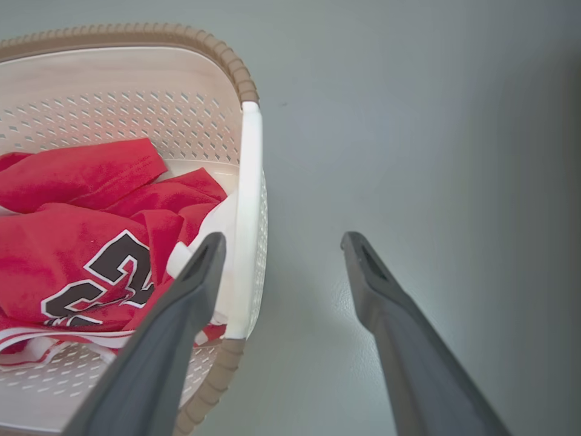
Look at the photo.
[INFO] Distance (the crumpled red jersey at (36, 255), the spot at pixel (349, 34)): 0.34 m
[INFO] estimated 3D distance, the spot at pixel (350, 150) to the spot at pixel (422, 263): 0.12 m
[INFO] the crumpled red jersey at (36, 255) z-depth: 0.19 m
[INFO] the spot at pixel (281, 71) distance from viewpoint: 0.31 m
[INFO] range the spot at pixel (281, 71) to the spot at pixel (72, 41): 0.20 m
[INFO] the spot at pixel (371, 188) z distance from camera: 0.28 m
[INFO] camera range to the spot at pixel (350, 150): 0.29 m
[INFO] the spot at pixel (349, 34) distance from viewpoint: 0.31 m
